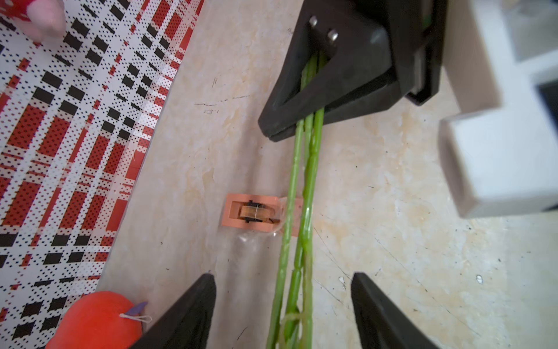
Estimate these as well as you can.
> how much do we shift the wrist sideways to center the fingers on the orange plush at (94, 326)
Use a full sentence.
The side-to-side move that centers the gripper on the orange plush at (94, 326) is 257 mm to the left.
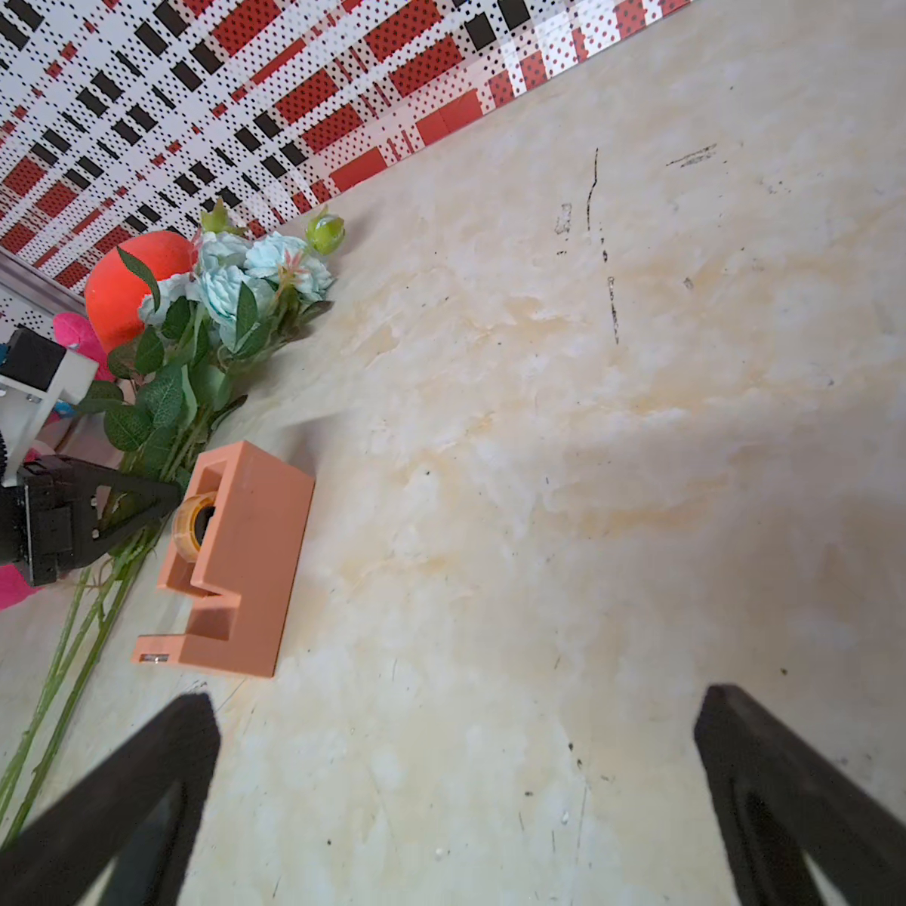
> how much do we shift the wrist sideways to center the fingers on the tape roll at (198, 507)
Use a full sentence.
The side-to-side move that centers the gripper on the tape roll at (198, 507) is 143 mm to the left.
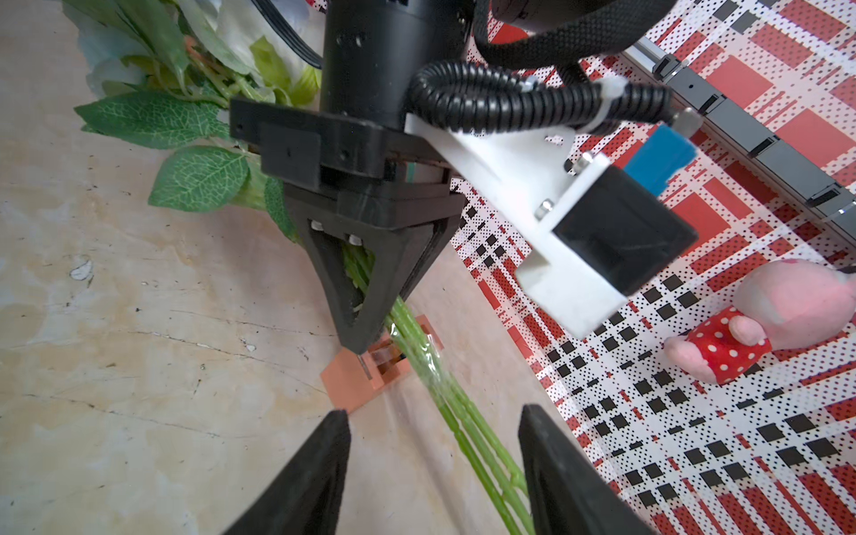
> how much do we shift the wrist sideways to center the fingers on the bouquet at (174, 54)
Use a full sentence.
The side-to-side move that centers the gripper on the bouquet at (174, 54) is 120 mm to the left.
